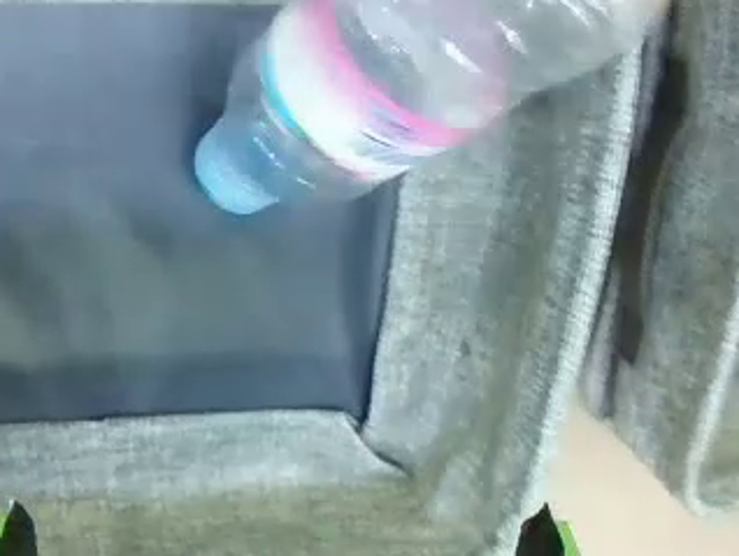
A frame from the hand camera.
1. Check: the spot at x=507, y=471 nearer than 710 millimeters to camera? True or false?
True.
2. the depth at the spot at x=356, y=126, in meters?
Somewhere near 0.208 meters.
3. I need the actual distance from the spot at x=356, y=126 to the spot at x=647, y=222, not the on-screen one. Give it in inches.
It comes to 6.8 inches.
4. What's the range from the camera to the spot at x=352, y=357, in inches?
About 13.0 inches.
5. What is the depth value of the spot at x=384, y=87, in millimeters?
Around 198 millimeters.
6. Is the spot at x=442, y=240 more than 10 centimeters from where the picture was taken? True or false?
True.
